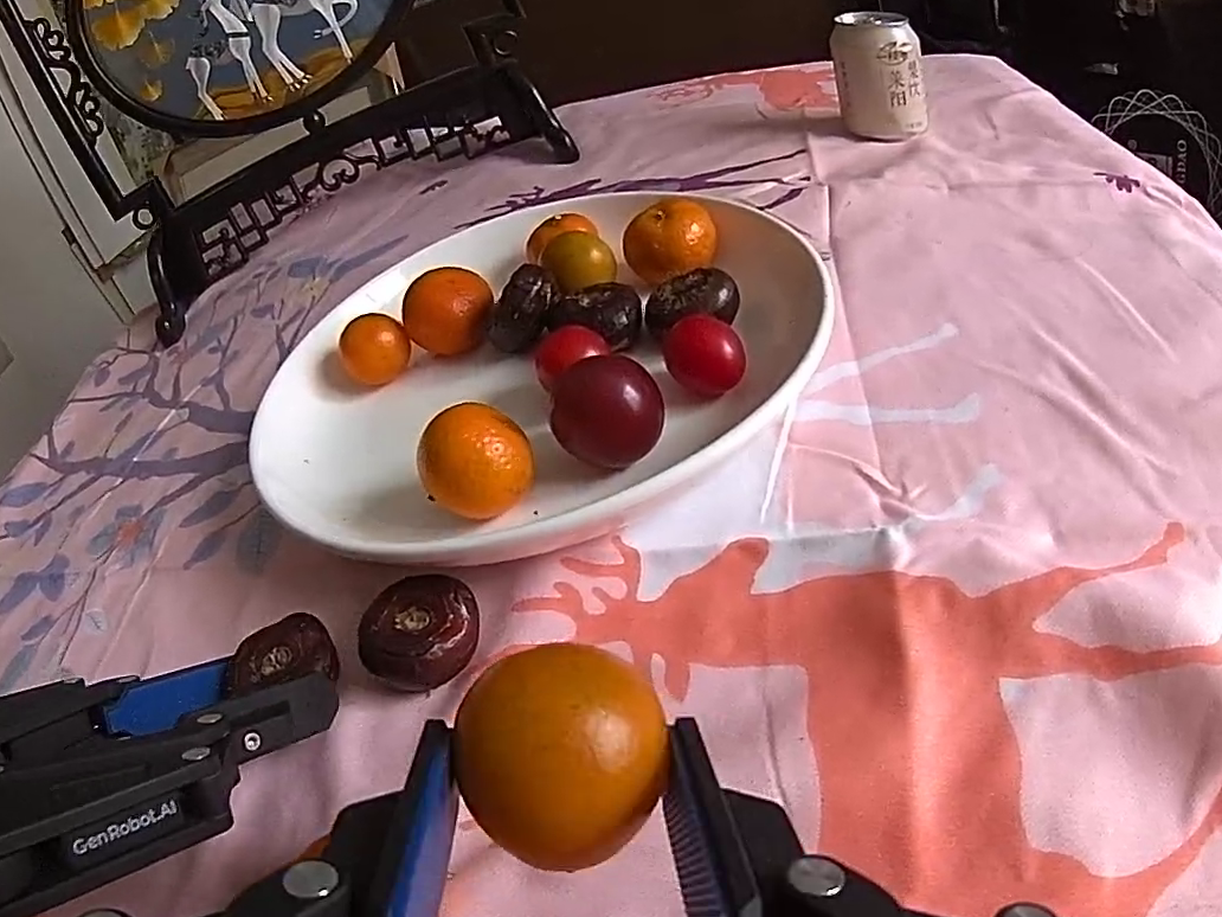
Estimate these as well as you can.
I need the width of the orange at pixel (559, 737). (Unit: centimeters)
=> 3.4 cm
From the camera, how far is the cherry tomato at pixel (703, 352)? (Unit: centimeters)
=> 25.4 cm
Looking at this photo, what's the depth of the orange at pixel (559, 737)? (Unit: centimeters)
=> 10.6 cm
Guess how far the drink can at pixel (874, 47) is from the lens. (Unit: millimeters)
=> 361 mm
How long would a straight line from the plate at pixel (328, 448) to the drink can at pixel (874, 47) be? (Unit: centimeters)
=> 42.4 cm
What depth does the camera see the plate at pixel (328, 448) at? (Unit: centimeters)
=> 31.7 cm
